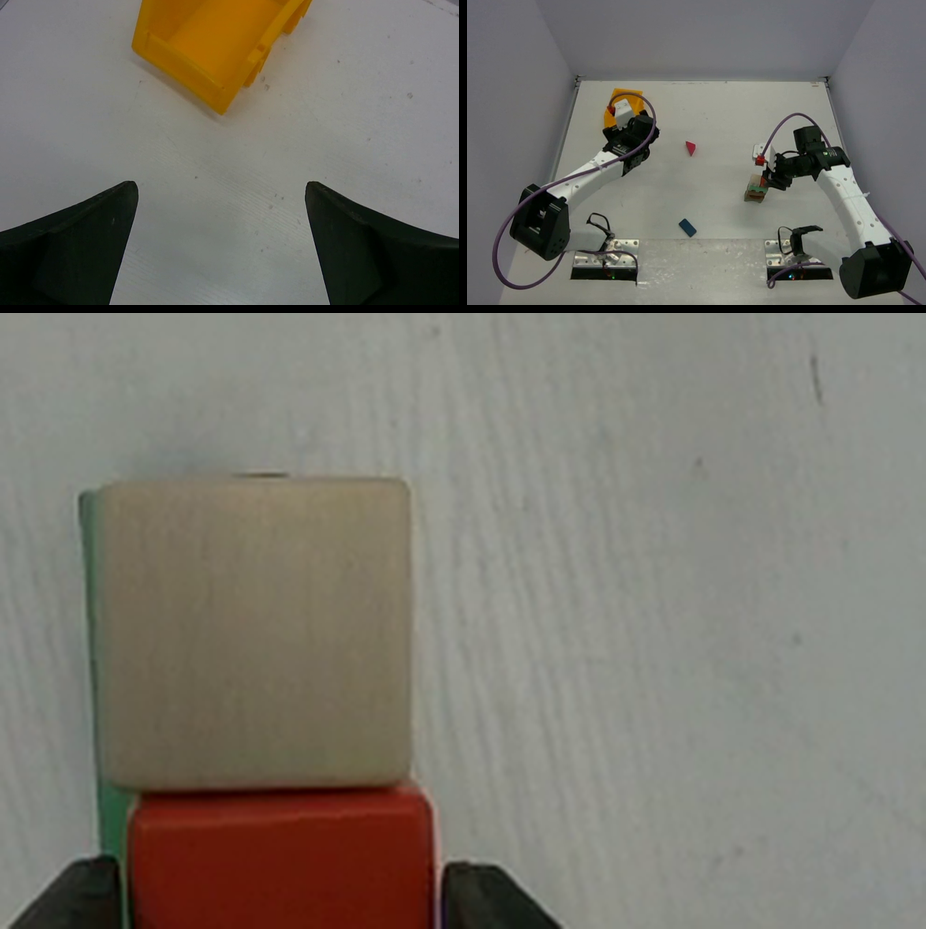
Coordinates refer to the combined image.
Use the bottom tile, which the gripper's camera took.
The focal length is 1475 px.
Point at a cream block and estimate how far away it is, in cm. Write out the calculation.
Location: (262, 632)
Edge pixels: (89, 635), (414, 628)
Size in pixels = √((414 − 89)² + (635 − 628)²) = 325 px
True size ≈ 3.1 cm
Depth = focal length × true size ÷ size in pixels = 1475 × 3.1 ÷ 325 = 14.1 cm
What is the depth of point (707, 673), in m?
0.295
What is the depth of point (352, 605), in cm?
14.3
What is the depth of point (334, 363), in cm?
28.2
